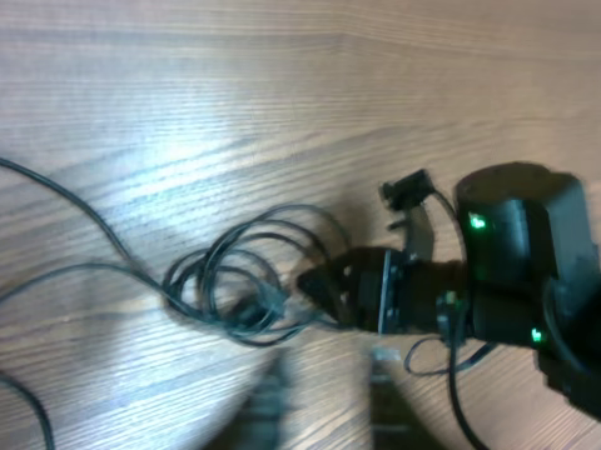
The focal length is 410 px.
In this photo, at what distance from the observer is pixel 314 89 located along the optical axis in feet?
1.33

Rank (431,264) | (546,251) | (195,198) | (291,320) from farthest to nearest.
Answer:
(291,320) > (195,198) > (431,264) > (546,251)

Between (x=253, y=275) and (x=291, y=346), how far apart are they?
0.261ft

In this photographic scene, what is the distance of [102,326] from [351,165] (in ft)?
0.88

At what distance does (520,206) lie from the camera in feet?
0.70

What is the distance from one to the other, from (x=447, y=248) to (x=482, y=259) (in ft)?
0.81

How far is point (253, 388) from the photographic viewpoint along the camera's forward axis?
0.07 metres

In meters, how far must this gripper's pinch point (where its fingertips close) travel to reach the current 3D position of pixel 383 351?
0.37

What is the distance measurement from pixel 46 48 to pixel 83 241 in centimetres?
14.5

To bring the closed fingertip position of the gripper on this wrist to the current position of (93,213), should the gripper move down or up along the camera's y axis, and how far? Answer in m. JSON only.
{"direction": "up", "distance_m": 0.043}

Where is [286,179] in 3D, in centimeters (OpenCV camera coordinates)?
(-1.3, -4.4, 39.1)

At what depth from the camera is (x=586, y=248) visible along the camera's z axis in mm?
224

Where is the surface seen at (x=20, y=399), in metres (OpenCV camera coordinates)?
(-0.198, 0.124, 0.302)

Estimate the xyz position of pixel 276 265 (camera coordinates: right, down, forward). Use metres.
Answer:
(-0.022, 0.038, 0.386)

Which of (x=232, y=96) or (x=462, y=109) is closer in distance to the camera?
(x=232, y=96)

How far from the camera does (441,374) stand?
1.551ft

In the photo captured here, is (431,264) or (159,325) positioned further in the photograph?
(159,325)

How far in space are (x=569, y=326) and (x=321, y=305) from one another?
0.617 ft

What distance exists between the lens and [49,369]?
12.19 inches

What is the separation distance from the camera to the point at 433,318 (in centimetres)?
28.5

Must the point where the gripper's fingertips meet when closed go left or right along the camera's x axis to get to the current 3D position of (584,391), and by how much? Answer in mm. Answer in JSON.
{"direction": "right", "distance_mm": 144}

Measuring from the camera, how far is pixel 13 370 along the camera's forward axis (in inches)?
11.84

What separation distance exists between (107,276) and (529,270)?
0.30 m

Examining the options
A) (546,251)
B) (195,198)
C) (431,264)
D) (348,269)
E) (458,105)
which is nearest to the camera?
(546,251)

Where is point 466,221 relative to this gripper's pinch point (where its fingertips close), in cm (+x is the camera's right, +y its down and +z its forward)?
(9.4, -3.6, 14.4)

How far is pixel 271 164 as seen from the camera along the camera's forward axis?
1.264 ft

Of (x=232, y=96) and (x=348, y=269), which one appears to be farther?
(x=232, y=96)
